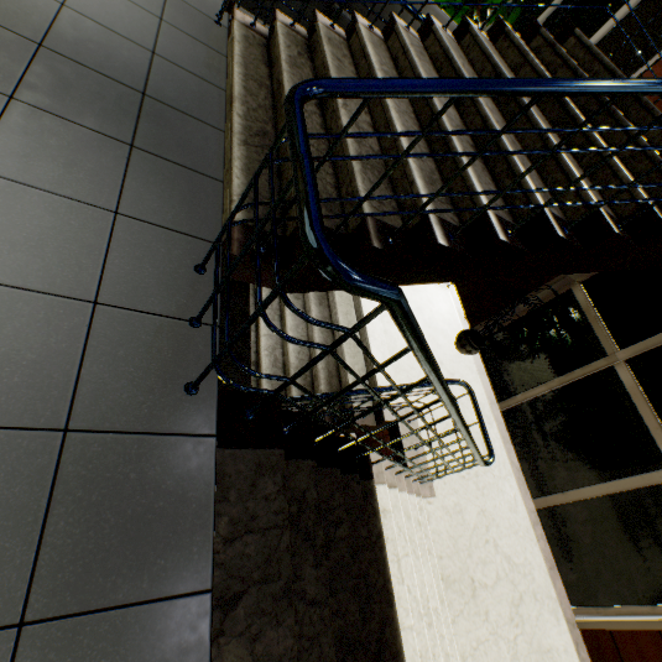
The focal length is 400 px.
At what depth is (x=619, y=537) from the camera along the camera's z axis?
15.4 feet

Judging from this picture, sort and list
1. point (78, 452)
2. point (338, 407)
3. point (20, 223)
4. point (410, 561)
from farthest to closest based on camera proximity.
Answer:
point (338, 407), point (410, 561), point (20, 223), point (78, 452)

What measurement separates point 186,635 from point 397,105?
3.01 m

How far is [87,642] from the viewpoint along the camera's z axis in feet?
3.76

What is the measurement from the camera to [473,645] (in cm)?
386

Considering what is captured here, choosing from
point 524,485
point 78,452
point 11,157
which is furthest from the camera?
point 524,485

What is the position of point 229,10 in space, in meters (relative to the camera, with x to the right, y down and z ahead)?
(-0.91, -2.89, 3.43)

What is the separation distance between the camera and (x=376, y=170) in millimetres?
2382

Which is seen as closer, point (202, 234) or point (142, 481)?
point (142, 481)

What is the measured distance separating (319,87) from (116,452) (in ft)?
4.64

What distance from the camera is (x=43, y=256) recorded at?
5.10ft

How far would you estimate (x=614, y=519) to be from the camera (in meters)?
4.75

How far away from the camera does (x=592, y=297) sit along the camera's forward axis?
5326 mm

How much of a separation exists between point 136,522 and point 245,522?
370 millimetres

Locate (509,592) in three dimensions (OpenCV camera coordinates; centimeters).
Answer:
(195, 282, 441)

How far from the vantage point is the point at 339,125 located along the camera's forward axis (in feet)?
8.02

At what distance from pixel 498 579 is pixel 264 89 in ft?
17.3

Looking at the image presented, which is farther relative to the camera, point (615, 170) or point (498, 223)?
point (615, 170)

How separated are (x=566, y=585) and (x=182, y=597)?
5.62m

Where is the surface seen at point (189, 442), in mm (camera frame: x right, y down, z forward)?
(-527, 413, 1538)

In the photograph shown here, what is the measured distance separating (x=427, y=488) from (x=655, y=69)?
616cm

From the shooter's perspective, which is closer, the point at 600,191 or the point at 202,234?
the point at 202,234

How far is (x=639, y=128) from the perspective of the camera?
161 centimetres
